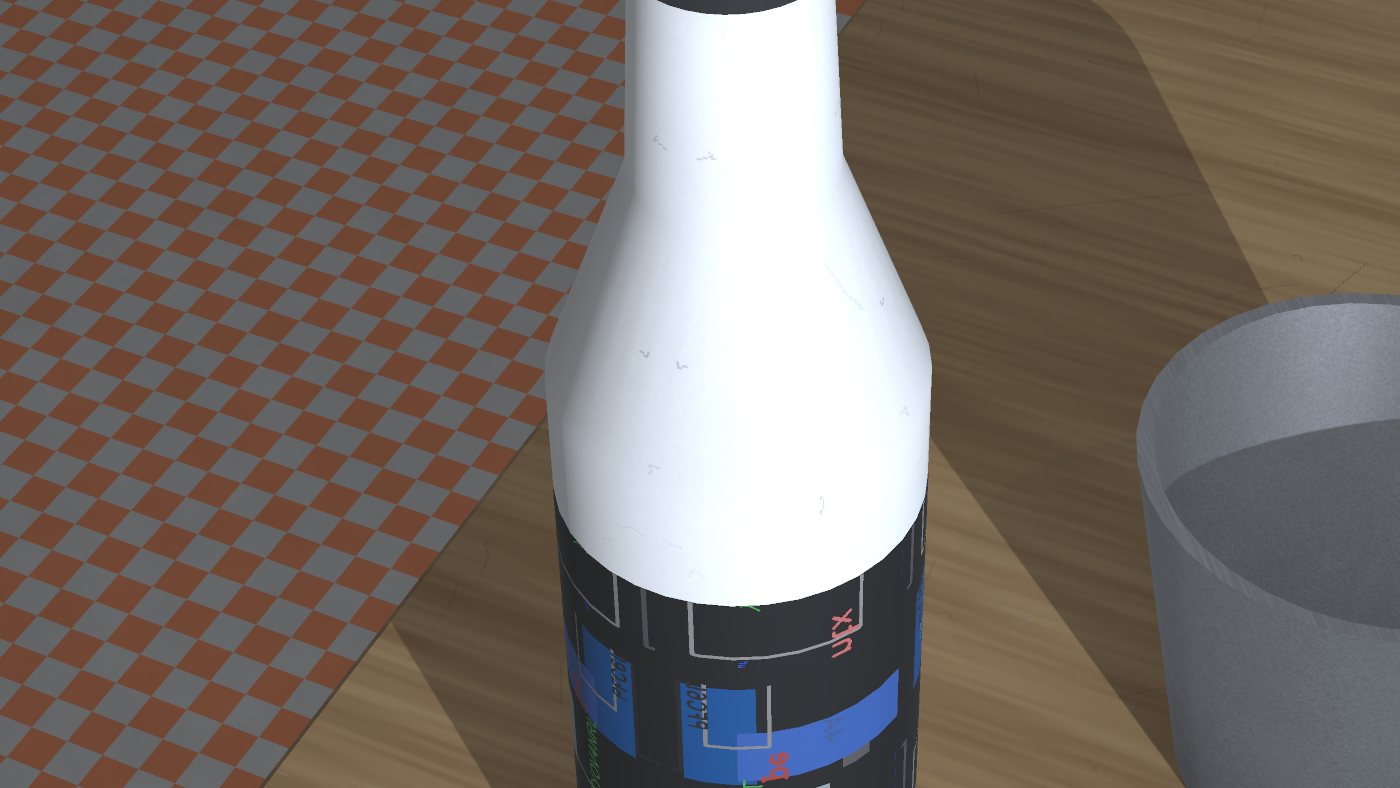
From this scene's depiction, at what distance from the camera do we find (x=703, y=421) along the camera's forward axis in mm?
427

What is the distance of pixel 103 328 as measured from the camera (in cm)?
206.5

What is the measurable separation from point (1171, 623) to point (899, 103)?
234mm

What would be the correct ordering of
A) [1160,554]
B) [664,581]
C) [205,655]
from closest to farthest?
[664,581] < [1160,554] < [205,655]

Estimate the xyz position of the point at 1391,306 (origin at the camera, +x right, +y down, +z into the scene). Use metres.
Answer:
(0.130, -0.016, 0.549)

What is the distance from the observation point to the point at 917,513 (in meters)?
0.460

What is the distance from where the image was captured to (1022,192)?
2.305ft

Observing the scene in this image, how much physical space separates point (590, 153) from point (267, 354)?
0.311 metres

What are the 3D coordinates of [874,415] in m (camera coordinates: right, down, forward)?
(0.026, 0.003, 0.435)

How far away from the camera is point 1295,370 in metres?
0.556

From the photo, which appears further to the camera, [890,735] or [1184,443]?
[1184,443]

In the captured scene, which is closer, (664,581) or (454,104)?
(664,581)

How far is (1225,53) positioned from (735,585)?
1.129 ft

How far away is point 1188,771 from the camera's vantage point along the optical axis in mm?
559

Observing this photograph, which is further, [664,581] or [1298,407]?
[1298,407]

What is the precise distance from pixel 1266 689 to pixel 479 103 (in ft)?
5.840

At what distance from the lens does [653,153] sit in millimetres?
412

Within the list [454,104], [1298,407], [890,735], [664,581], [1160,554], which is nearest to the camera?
[664,581]

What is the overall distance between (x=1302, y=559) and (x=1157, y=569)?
0.066 metres

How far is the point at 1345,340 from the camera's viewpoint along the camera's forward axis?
553 millimetres

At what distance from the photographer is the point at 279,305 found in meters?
2.079

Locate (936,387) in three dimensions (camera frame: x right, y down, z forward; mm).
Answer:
(53, -1, 652)
